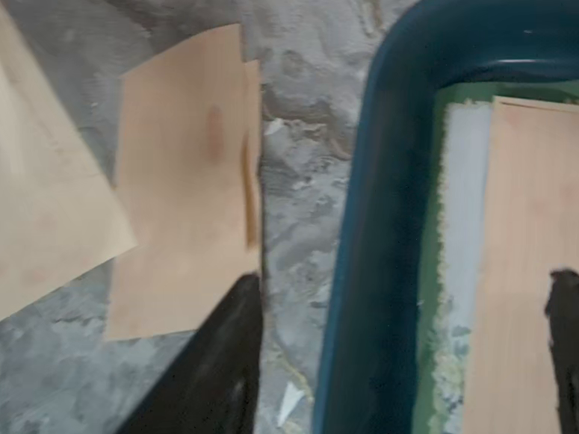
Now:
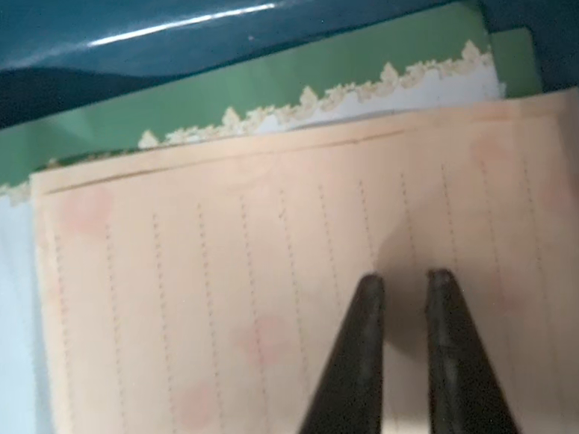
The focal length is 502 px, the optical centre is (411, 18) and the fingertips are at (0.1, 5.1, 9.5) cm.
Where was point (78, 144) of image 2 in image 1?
[512, 92]
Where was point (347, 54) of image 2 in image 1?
out of view
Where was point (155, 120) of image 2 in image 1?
[542, 92]
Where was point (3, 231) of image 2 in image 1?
[482, 115]
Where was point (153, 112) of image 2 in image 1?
[541, 90]
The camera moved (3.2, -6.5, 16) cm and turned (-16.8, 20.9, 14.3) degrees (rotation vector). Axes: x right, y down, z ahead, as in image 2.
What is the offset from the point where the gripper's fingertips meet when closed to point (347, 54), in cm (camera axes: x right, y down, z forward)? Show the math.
Same point in image 1: out of view, so can't triangulate
Estimated depth ≈ 8.8 cm
Right of the camera = (x - centre x) * depth / focal length = (347 - 411) * 8.8 / 502 = -1.1 cm
Down from the camera = (y - centre y) * depth / focal length = (54 - 18) * 8.8 / 502 = 0.6 cm
From the fingertips = (right, down, depth) - fingertips = (-1.1, 0.6, 8.8) - (0.1, 5.1, 9.5) = (-1.2, -4.5, -0.7) cm
Would the fingertips close on that exact spot? no
